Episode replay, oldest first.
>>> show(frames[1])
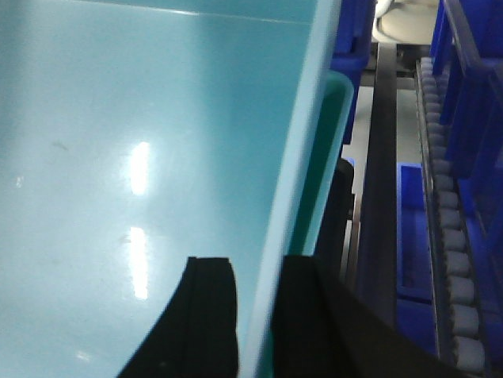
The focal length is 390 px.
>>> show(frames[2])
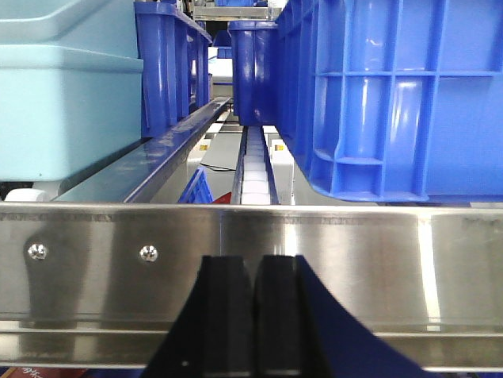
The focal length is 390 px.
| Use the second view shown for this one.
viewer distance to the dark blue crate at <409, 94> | 24 cm |
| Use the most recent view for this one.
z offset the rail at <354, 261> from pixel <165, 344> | 13 cm |
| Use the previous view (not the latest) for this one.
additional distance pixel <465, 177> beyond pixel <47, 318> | 35 cm |
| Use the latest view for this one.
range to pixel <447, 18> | 23 cm |
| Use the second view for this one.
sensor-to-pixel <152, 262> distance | 21 cm |
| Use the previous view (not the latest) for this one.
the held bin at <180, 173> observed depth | 21 cm |
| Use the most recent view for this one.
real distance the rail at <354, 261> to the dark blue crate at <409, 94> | 11 cm |
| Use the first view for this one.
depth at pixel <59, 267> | 21 cm |
